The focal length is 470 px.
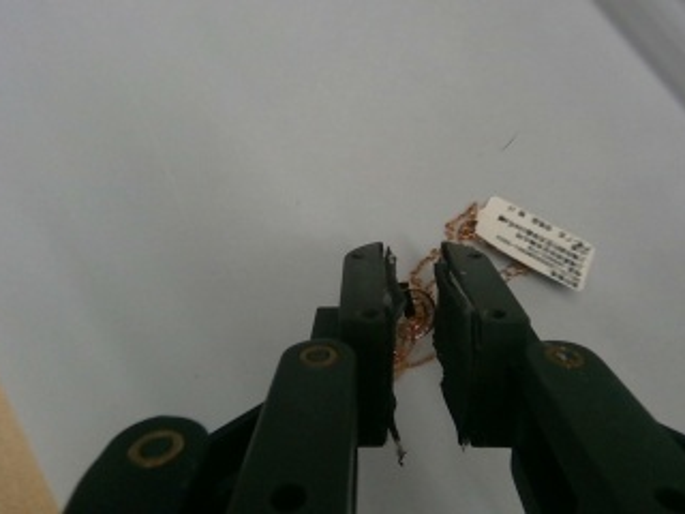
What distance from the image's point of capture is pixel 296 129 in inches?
5.14

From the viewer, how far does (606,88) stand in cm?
12.2

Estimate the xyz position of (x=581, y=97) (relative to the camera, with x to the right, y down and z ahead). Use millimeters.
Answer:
(66, -44, 123)

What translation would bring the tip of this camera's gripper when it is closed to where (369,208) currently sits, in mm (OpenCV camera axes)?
(-9, -19, 14)

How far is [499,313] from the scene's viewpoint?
0.076 m

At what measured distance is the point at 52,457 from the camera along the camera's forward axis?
0.128m

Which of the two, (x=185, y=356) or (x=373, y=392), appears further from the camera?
(x=185, y=356)

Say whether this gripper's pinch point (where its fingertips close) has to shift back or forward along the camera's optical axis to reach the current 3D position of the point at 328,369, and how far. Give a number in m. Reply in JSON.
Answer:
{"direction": "back", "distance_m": 0.043}

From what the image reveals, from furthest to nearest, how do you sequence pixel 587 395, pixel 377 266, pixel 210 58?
pixel 210 58
pixel 377 266
pixel 587 395

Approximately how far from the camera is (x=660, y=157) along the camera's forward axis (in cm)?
11.9

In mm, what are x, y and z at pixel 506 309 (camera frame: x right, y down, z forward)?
(28, 9, 76)

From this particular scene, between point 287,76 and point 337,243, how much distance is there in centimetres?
5.0

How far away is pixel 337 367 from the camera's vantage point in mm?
69

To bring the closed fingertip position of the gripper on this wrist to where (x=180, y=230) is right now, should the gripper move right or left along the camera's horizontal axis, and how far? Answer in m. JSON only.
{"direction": "left", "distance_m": 0.061}

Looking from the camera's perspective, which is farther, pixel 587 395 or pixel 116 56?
pixel 116 56

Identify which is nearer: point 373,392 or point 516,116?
point 373,392

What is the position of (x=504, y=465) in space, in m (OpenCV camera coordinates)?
(0.041, 0.053, 0.114)

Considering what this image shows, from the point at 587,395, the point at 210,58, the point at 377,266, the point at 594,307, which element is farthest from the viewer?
the point at 210,58

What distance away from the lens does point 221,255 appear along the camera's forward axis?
12.9 cm

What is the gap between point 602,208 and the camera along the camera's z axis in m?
0.119

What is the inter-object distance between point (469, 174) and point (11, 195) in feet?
0.429

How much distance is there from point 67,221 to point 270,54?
75 mm

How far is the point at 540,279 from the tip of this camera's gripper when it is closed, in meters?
0.036

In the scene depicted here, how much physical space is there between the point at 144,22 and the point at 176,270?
7.6 cm

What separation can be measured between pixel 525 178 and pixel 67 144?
13.1 centimetres

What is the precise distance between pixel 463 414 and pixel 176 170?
0.101 m

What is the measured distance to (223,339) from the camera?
0.126m
